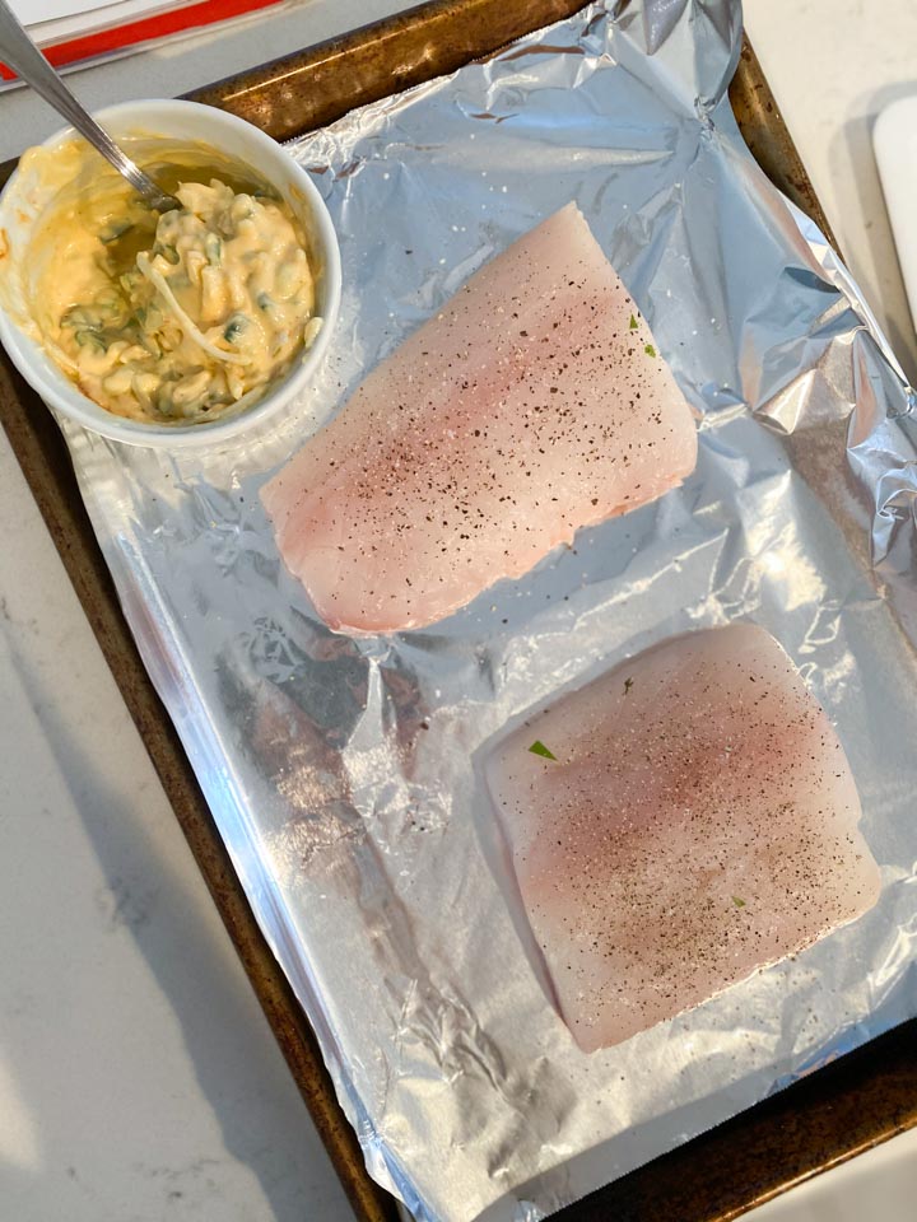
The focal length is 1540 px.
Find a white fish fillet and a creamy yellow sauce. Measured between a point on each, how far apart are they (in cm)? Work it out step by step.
White fish fillet: at (483, 441), depth: about 44.9 cm
Creamy yellow sauce: at (173, 298), depth: about 41.5 cm
Offset across the image: about 9.0 cm
Depth offset = 44.9 - 41.5 = 3.4 cm
Straight-line distance = sqrt(offset across the image^2 + depth offset^2) = sqrt(9.0^2 + 3.4^2) = 9.6 cm
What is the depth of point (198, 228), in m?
0.417
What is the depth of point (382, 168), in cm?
46.7
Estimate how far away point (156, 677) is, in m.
0.446
